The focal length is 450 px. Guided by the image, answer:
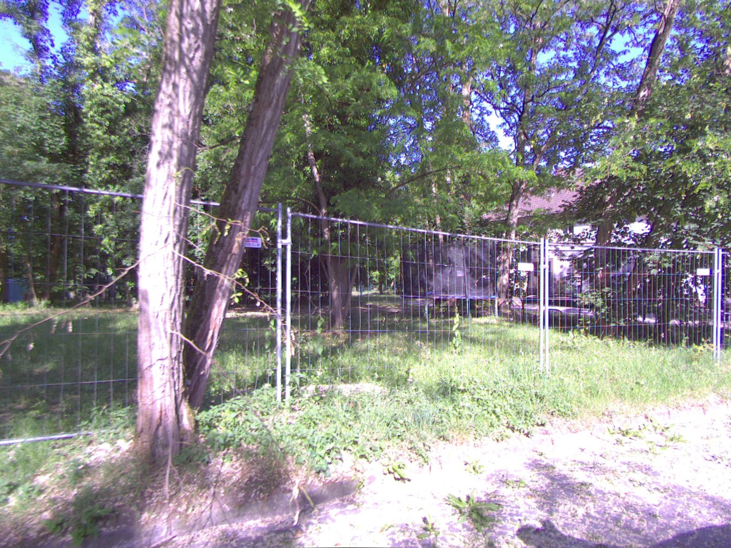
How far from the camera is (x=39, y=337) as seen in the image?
331 inches

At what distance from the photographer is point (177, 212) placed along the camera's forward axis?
9.01ft

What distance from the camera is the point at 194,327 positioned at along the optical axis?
129 inches

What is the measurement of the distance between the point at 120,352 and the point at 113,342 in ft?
1.76

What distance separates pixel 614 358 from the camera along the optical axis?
6.80 metres

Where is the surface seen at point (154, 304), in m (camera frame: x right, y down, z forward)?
(-1.26, 0.17, 2.64)

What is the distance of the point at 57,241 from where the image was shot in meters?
20.9

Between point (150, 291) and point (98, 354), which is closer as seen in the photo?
point (150, 291)

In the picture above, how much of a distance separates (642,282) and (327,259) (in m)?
7.12

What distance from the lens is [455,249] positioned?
608 inches

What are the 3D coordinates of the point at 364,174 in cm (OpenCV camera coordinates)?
(-5, -234, 1097)

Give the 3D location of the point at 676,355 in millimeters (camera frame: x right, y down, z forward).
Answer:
(4663, 1185, 6888)

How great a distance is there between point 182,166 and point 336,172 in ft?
27.4

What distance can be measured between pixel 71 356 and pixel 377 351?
4933mm

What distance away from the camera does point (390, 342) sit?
9.51 metres

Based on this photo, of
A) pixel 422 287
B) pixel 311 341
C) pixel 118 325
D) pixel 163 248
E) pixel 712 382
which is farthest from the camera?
pixel 422 287

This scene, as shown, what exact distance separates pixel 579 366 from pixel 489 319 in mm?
7675

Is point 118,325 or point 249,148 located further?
point 118,325

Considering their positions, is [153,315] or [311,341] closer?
[153,315]

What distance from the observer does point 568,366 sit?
646 cm

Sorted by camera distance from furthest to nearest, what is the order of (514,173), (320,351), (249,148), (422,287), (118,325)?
(422,287) > (118,325) > (514,173) > (320,351) > (249,148)

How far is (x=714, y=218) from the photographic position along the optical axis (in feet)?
26.1

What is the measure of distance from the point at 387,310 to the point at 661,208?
10.6 m
